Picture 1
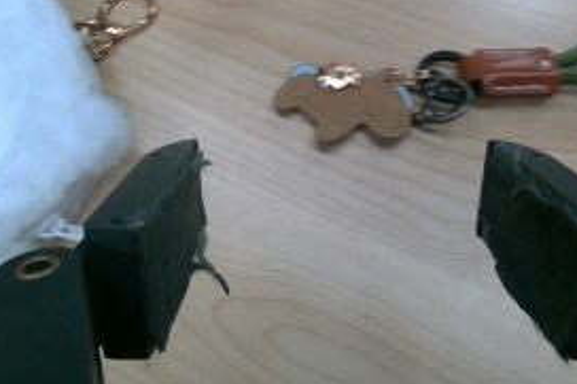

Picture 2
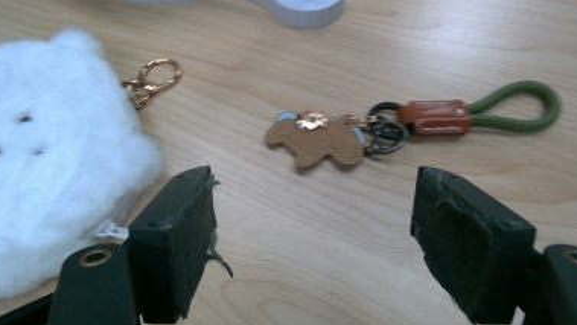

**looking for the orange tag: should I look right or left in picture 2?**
right

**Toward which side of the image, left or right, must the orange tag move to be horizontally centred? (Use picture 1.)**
left

